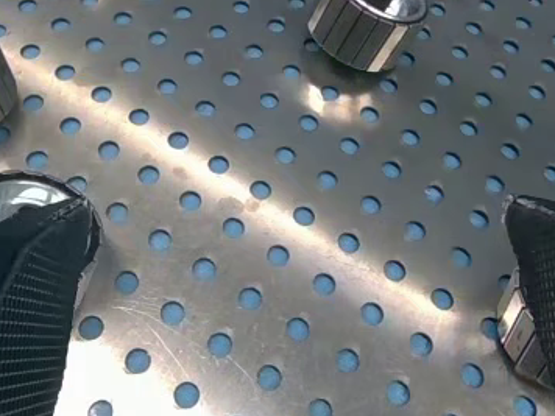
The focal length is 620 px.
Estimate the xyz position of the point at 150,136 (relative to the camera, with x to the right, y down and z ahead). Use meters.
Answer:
(-0.042, -0.024, 0.202)

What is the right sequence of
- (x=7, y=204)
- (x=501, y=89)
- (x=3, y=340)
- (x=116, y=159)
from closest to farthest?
(x=3, y=340) → (x=7, y=204) → (x=116, y=159) → (x=501, y=89)

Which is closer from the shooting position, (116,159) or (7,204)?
(7,204)

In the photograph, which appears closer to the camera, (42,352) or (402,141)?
(42,352)

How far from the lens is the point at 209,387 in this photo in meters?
0.169

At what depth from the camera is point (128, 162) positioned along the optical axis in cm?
19.6

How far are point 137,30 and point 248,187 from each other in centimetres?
7.6

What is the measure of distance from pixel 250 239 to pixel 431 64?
0.346 ft

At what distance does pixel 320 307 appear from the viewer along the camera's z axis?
0.185 meters

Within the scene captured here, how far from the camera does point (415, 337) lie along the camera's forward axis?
0.187 meters

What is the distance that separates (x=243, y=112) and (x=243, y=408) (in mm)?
97

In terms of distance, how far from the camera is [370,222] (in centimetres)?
20.2

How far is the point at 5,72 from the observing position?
18.3cm

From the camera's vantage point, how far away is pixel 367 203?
207mm

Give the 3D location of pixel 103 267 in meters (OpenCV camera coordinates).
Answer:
(-0.051, 0.017, 0.179)

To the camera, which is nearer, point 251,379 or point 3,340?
point 3,340

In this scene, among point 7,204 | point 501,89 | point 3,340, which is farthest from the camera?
point 501,89

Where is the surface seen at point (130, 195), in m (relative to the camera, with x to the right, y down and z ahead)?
(-0.046, -0.004, 0.191)

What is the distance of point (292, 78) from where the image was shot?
224 mm

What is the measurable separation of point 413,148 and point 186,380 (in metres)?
0.111

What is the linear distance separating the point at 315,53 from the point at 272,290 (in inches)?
3.79

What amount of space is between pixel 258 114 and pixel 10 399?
0.511 feet

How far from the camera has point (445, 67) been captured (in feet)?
0.787
